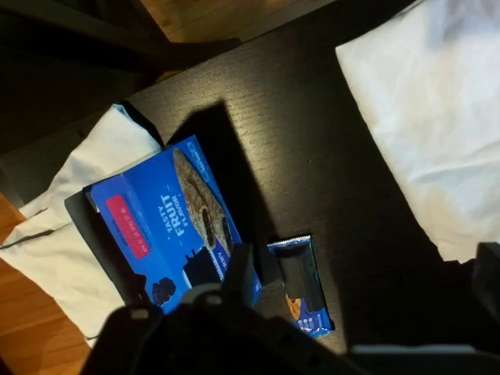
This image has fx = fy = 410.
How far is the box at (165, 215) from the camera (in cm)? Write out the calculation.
True size ≈ 11.7 cm
Endpoints: (139, 162), (200, 284)
Size in pixels = √((200 − 139)² + (284 − 162)²) = 136 px
Distance = focal length × true size ÷ size in pixels = 410 × 11.7 ÷ 136 = 35.3 cm
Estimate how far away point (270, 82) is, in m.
0.417
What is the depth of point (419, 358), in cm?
9.4
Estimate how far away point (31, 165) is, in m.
0.492
